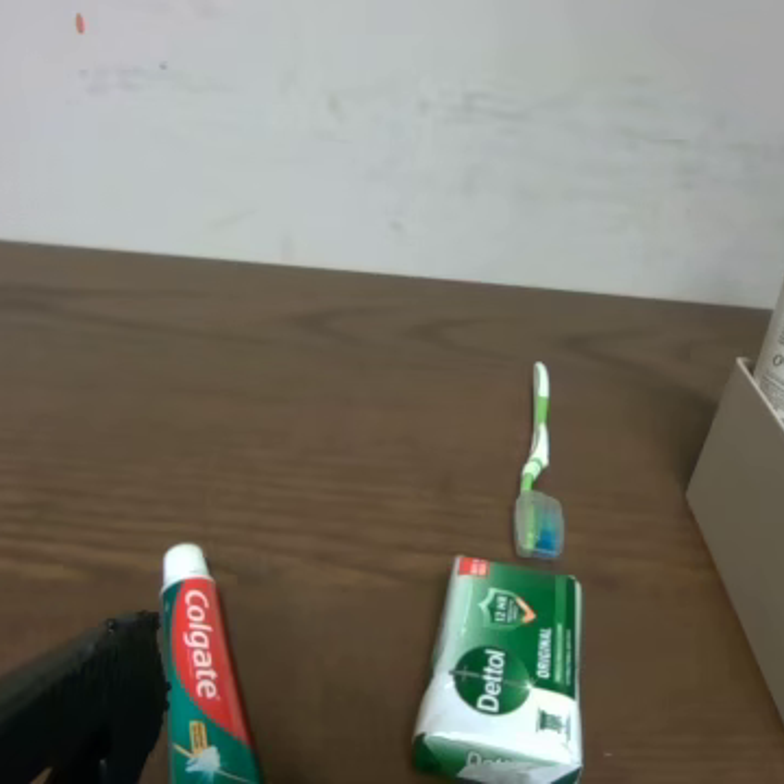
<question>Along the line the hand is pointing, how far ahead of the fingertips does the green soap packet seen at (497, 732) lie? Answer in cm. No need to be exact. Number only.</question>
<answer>9</answer>
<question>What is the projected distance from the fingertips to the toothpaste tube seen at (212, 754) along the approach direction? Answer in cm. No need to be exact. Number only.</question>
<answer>8</answer>
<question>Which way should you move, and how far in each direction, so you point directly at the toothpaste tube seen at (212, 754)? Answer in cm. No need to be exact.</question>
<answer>left: 9 / down: 13</answer>
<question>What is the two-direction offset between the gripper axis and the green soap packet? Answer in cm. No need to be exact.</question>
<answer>right: 0 / down: 13</answer>
